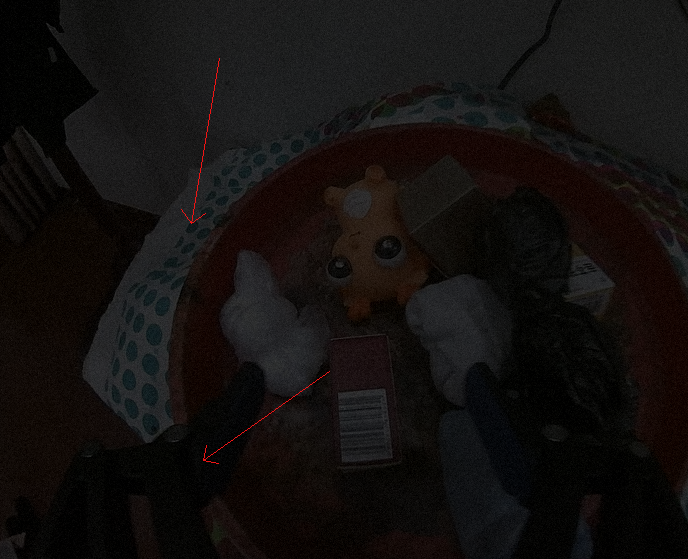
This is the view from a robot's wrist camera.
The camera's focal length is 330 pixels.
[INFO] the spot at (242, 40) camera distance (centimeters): 40
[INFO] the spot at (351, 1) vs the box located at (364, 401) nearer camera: box located at (364, 401)
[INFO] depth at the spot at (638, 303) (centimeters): 17
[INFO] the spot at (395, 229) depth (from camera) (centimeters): 17
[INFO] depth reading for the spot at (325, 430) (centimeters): 16
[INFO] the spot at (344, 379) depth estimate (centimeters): 14
